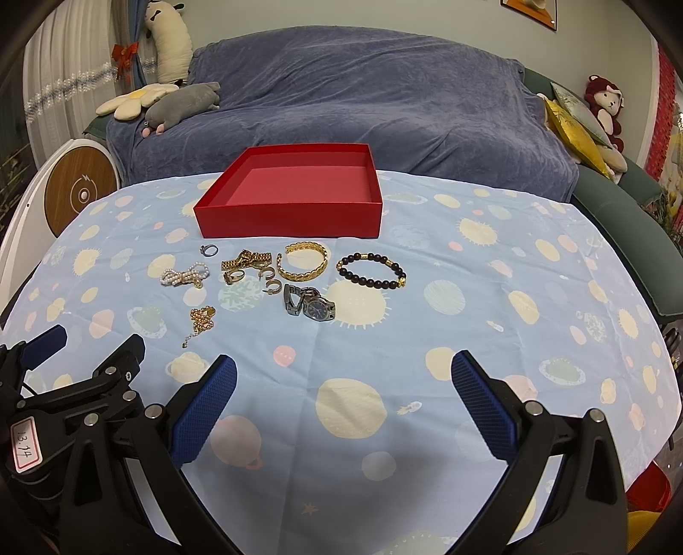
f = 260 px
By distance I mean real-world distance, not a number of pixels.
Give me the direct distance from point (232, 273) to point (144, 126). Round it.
127cm.
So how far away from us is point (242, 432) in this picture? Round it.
16cm.
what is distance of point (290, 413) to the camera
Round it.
18cm.
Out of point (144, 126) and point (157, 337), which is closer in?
Point (157, 337).
